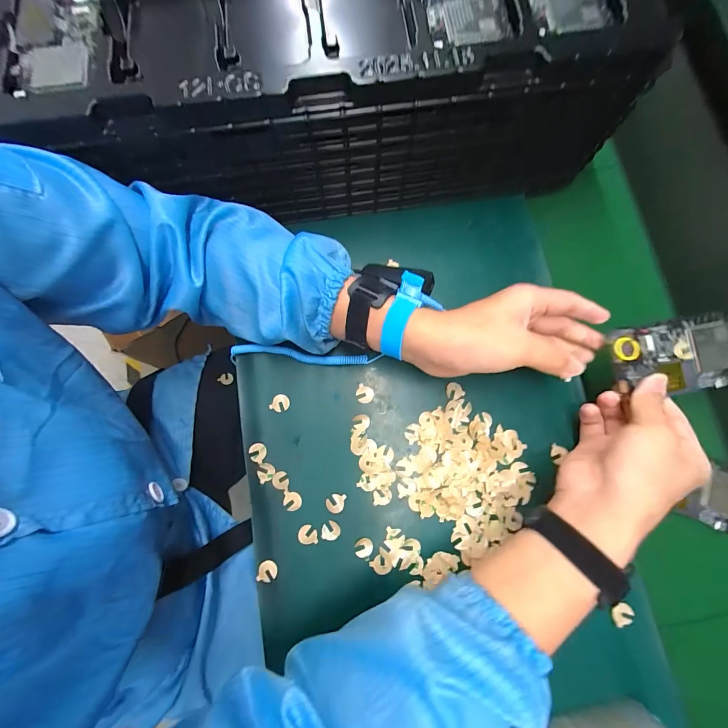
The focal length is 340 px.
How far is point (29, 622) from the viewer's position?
181mm

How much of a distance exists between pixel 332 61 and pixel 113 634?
447 millimetres

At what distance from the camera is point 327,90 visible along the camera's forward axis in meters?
0.26

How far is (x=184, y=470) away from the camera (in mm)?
448

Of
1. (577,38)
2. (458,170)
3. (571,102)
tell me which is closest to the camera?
(577,38)

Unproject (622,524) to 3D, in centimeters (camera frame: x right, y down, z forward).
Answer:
(17.4, 10.8, 22.8)

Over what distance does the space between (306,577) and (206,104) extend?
40.1 cm

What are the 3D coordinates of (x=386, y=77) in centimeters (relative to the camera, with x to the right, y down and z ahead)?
(1.6, -21.3, 25.1)

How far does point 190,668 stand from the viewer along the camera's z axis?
0.39 meters

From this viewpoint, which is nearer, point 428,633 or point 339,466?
point 428,633

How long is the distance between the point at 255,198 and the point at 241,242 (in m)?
0.07

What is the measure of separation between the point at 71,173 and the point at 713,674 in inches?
27.22

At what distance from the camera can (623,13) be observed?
0.833 ft

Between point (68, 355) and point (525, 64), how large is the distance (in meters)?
0.43

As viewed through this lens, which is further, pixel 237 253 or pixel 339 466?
pixel 339 466

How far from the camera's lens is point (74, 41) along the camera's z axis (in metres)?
0.25

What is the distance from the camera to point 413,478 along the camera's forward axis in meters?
0.34

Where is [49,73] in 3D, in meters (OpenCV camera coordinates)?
(-0.229, -0.212, 0.246)

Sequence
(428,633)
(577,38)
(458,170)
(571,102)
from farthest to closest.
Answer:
(458,170)
(571,102)
(577,38)
(428,633)

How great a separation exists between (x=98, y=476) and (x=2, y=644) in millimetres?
93

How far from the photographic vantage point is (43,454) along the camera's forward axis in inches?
8.25

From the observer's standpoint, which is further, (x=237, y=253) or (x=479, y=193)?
(x=479, y=193)

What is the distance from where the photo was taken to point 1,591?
168mm
